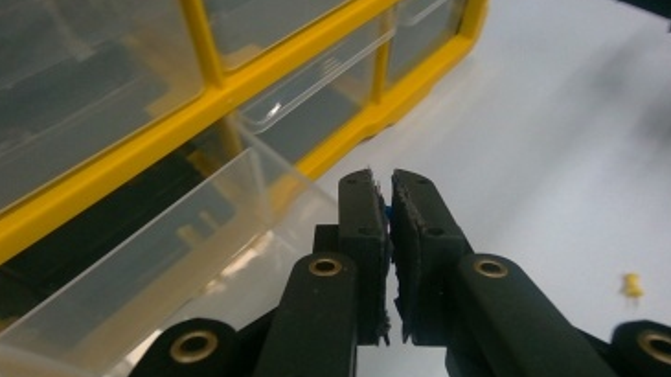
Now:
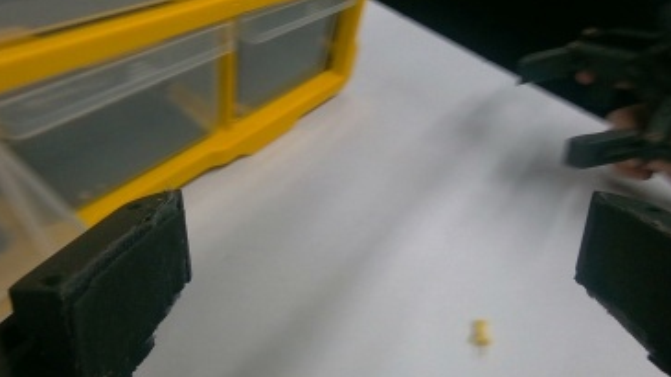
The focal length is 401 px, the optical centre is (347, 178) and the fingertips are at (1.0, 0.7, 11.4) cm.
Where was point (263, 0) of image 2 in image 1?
out of view
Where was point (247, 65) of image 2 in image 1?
[396, 44]
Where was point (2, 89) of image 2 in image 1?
[249, 97]
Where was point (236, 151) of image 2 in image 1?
[385, 122]
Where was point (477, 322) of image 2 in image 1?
[628, 275]
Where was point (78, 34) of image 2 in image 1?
[291, 44]
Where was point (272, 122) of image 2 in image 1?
[413, 92]
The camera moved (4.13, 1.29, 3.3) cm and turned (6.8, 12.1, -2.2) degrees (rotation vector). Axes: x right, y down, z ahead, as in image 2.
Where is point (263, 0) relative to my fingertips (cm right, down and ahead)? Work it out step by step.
Same point in image 1: out of view, so can't triangulate
Depth ≈ 22.4 cm
Right of the camera = (x − centre x) × depth / focal length = (263 − 347) × 22.4 / 401 = -4.7 cm
Down from the camera = (y − centre y) × depth / focal length = (0 − 178) × 22.4 / 401 = -9.9 cm
From the fingertips = (right, down, depth) − fingertips = (-4.7, -9.9, 22.4) − (1.0, 0.7, 11.4) = (-5.7, -10.6, 11.0) cm
Is that point where the fingertips would close? no
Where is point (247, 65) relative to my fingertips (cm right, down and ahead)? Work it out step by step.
Same point in image 1: (396, 44)
Lens distortion: small
With the camera's turn undone = (396, 44) rotated by (-6.8, -12.1, 2.2) degrees = (315, 96)
Parallax in x = 315 − 247 = 68 px
Pixels from centre = 315 − 347 = -32 px
Depth = (focal length × move right − pixels from centre × move ahead) / parallax = (401 × 4.13 − (-32) × 3.3) / 68 = (1656.13 − (-105.6)) / 68 = 1761.73 / 68 = 25.9 cm
Right of the camera = (x − centre x) × depth / focal length = (247 − 347) × 25.9 / 401 = -6.5 cm
Down from the camera = (y − centre y) × depth / focal length = (65 − 178) × 25.9 / 401 = -7.3 cm
From the fingertips = (right, down, depth) − fingertips = (-6.5, -7.3, 25.9) − (1.0, 0.7, 11.4) = (-7.5, -8.0, 14.5) cm
Is that point where the fingertips would close? no
